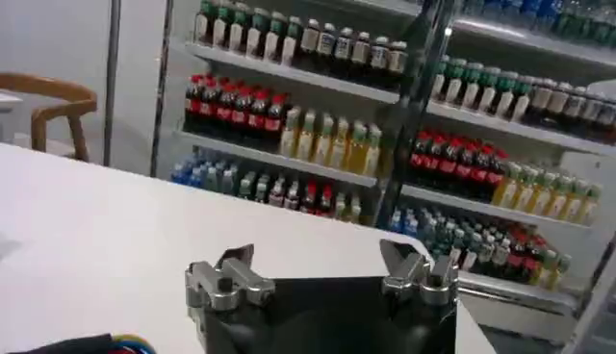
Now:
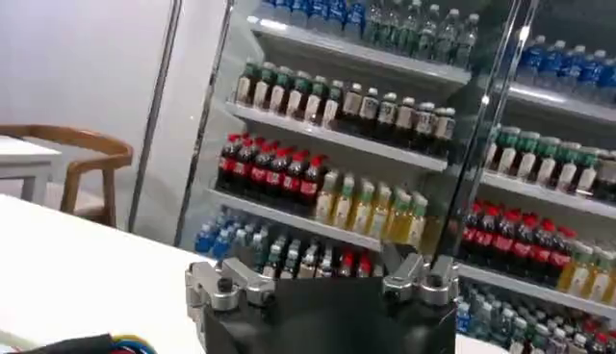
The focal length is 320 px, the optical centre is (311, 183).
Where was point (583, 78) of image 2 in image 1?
[525, 8]
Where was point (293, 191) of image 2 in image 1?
[257, 129]
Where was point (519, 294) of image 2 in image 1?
[463, 211]
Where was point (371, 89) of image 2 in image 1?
[327, 25]
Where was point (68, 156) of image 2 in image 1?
[30, 103]
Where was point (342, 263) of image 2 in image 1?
[307, 192]
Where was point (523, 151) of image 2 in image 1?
[468, 82]
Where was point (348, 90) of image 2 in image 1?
[305, 26]
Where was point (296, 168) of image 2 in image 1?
[260, 106]
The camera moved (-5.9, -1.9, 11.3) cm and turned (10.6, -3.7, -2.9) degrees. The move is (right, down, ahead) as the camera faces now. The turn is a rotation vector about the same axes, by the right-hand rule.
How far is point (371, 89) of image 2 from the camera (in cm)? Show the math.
Match in image 1: (327, 25)
Lens distortion: small
With the camera's turn undone = (327, 25) rotated by (-10.6, 3.7, 2.9) degrees = (352, 94)
Shift in x = 352 − 371 = -19 px
Pixels from centre = 352 − 311 = 41 px
Depth = (focal length × move right − pixels from centre × move ahead) / shift = (320 × (-5.9) − 41 × 11.3) / (-19) = (-1888 − 463.3) / (-19) = -2351.3 / (-19) = 123.8 cm
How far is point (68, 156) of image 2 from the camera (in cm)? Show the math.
Match in image 1: (30, 103)
Lens distortion: small
With the camera's turn undone = (30, 103) rotated by (-10.6, 3.7, 2.9) degrees = (75, 154)
Shift in x = 75 − 68 = 7 px, too small to triangulate
Depth ≈ 190.2 cm
